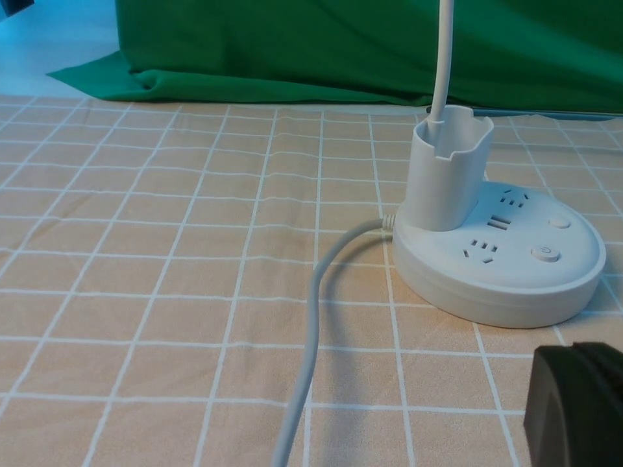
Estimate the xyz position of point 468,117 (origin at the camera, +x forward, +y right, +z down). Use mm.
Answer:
(390, 106, -79)

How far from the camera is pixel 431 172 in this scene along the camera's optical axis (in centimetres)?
34.7

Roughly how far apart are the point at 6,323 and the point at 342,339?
0.622ft

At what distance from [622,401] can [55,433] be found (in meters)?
0.262

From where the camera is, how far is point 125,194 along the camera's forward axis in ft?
1.534

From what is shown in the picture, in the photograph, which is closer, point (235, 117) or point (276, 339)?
point (276, 339)

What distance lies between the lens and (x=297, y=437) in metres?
0.279

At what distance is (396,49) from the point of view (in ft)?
1.992

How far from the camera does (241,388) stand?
304 millimetres

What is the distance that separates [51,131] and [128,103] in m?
0.091

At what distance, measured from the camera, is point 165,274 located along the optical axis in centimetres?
38.3

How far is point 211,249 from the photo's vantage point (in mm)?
408

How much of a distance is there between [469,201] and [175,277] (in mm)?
194

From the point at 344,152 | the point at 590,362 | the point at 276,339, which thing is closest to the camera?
the point at 590,362

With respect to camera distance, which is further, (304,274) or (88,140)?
(88,140)

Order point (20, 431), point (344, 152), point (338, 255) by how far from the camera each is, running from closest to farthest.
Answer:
point (20, 431) → point (338, 255) → point (344, 152)

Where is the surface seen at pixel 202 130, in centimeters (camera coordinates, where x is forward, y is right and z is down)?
(57.1, -10.4, -9.8)

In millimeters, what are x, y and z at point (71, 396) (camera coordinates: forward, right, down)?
(300, -119, 81)

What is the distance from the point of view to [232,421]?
0.941ft

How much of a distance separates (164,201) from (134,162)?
74 millimetres

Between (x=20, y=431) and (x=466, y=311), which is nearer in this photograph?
(x=20, y=431)

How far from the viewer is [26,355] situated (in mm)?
323

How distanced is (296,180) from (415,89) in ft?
0.713
